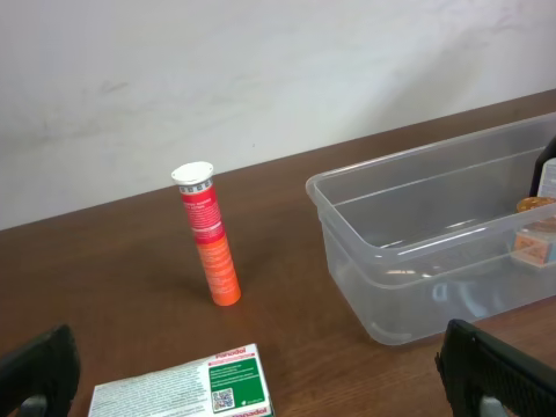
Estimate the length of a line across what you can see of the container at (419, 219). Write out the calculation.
Actual span ~ 16.0 cm
Edges: (455, 137), (503, 310)
Span in pixels = sqrt((503 - 455)**2 + (310 - 137)**2) = 180 px
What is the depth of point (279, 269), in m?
0.393
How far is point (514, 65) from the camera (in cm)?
68.3
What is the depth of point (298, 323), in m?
0.325
